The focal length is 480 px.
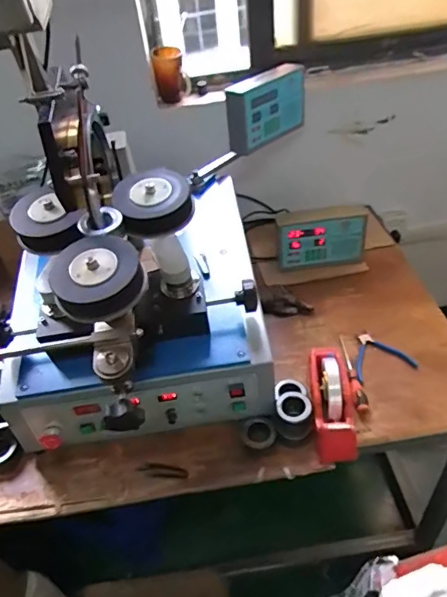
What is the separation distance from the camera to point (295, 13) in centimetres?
125.4

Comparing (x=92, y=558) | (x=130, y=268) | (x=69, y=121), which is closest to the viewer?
(x=130, y=268)

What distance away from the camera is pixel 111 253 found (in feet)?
2.326

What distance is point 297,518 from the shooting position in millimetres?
1365

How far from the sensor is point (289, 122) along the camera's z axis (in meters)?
1.209

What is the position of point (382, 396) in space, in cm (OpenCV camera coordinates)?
(32.6, 20.0, 97.3)

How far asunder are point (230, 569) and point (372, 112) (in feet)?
4.338

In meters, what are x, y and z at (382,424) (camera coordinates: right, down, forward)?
(0.308, 0.244, 0.926)

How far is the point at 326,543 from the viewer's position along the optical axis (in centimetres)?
134.5

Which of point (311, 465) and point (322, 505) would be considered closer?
point (311, 465)

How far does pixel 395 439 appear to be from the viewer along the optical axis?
0.918 meters

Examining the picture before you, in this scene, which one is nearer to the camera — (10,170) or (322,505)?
(10,170)

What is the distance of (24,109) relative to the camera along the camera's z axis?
1300mm

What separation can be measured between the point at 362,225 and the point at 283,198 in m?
0.307

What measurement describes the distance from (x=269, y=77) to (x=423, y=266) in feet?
2.935

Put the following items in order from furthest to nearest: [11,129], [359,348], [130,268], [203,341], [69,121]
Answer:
[11,129] > [359,348] > [203,341] > [69,121] > [130,268]

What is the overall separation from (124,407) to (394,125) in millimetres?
1092

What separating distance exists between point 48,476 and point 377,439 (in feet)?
2.090

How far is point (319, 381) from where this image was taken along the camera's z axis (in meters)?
0.912

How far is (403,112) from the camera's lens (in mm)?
1307

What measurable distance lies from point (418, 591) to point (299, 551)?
2.850 ft

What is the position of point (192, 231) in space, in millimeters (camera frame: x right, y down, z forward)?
(-69, -148, 1059)

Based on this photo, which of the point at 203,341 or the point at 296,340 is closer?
the point at 203,341
